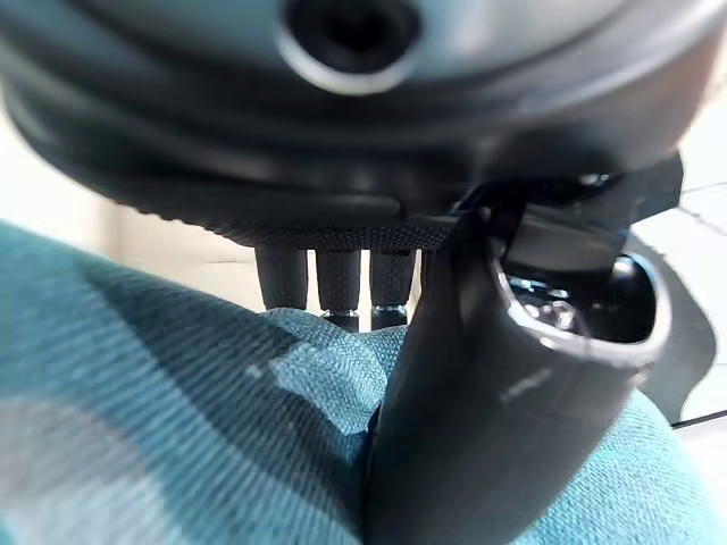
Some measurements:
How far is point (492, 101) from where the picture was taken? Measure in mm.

49 millimetres.

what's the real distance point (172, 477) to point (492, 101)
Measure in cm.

8.7 centimetres.

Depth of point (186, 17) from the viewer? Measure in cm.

4.1 centimetres.

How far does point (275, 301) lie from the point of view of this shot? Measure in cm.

13.6 centimetres.

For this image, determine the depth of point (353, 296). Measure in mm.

143 millimetres.

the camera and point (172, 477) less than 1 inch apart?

No.

